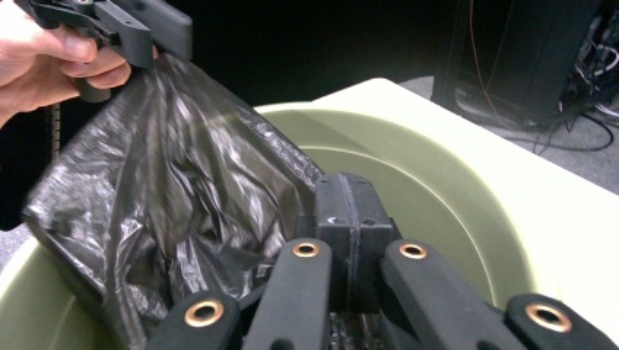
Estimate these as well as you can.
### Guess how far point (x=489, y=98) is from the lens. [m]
1.53 m.

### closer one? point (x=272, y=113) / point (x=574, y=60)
Point (x=272, y=113).

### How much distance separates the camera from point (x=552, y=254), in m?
0.32 m.

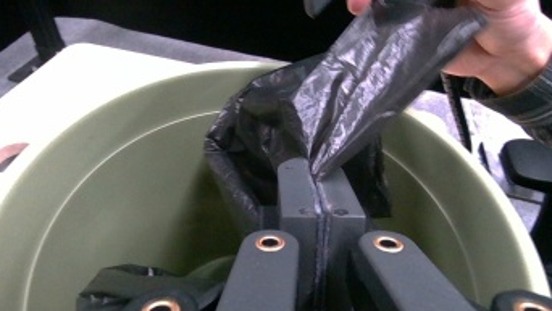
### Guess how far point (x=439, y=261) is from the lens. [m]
0.18 m.

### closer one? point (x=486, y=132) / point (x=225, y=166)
Point (x=225, y=166).

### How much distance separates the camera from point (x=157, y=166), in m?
0.22 m.

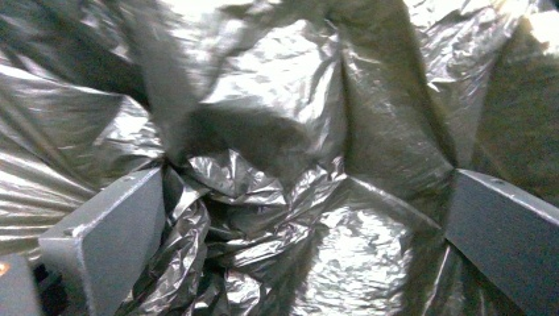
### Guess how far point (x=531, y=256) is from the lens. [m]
0.07 m.

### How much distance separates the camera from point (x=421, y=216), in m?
0.10 m.

